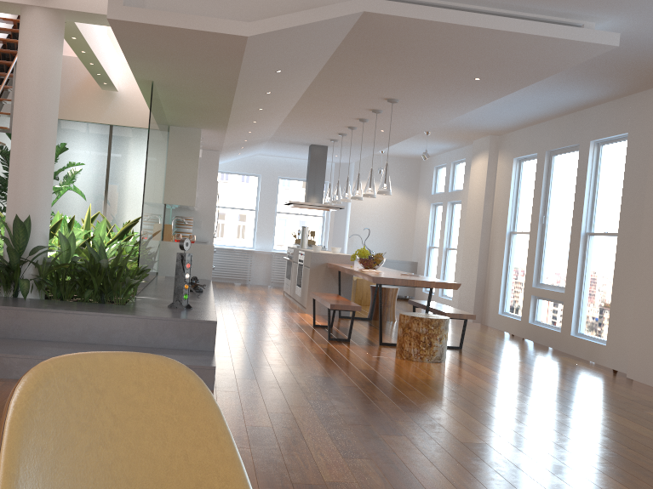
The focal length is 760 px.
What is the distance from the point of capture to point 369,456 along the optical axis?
11.8 ft

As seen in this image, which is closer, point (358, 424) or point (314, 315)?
point (358, 424)

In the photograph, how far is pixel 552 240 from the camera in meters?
9.09

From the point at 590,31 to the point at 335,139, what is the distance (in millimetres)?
6381

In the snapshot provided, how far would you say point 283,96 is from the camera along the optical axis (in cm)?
784

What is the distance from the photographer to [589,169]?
325 inches

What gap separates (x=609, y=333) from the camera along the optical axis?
750cm

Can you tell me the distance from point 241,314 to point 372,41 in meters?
4.55

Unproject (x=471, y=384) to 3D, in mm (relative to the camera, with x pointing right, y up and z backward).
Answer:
(1116, -1084, -5799)

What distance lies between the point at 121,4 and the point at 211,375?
239 cm

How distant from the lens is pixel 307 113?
30.4ft

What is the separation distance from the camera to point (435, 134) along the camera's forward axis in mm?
11291

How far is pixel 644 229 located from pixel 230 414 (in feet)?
14.7

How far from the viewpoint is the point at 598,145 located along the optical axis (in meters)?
8.25

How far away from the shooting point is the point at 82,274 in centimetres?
584

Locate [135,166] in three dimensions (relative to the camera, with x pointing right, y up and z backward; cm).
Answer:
(-255, 104, -1010)

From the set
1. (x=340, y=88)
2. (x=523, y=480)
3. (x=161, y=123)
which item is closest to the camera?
(x=523, y=480)

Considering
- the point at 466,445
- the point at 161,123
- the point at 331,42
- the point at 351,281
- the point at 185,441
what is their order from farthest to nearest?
the point at 351,281, the point at 161,123, the point at 331,42, the point at 466,445, the point at 185,441

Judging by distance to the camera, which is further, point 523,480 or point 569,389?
point 569,389

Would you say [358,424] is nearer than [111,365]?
No

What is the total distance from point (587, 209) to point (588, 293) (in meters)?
0.92

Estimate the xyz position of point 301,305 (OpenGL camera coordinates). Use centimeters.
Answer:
(-35, -87, -1064)

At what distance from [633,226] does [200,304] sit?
4.16 metres
